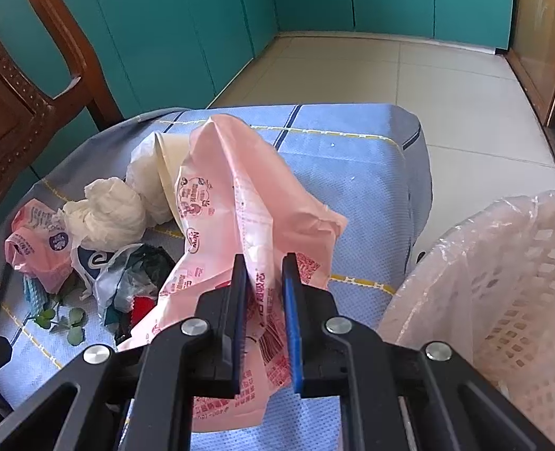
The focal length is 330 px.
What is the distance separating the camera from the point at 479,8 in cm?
107.5

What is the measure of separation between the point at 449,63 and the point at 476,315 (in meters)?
1.442

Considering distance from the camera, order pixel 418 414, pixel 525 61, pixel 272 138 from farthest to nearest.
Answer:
pixel 525 61 > pixel 272 138 > pixel 418 414

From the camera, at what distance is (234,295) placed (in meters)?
0.094

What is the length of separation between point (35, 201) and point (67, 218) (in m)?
0.065

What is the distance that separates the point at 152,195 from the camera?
25.4 centimetres

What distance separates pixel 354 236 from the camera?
24.3 centimetres

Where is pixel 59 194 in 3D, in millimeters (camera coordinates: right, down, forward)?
(-280, -32, 348)

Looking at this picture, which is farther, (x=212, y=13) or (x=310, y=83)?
(x=310, y=83)

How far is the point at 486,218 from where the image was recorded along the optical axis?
0.169 m

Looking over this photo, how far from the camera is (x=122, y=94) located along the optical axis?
29.51 inches

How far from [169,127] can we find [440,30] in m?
1.541

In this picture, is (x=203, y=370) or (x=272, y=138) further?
(x=272, y=138)

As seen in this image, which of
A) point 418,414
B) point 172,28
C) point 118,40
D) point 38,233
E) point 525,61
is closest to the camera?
point 418,414

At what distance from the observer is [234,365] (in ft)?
0.240

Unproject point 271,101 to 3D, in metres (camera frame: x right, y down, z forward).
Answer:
(-0.021, -0.475, 1.186)

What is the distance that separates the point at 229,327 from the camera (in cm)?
8.3

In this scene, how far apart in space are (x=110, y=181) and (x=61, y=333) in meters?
0.143

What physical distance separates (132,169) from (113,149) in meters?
0.182

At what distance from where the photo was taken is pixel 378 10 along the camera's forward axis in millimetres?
1299

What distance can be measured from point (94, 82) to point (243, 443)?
462mm

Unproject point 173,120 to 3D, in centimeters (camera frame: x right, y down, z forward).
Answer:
(-14.2, -14.0, 40.5)

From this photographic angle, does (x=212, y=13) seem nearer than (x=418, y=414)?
No
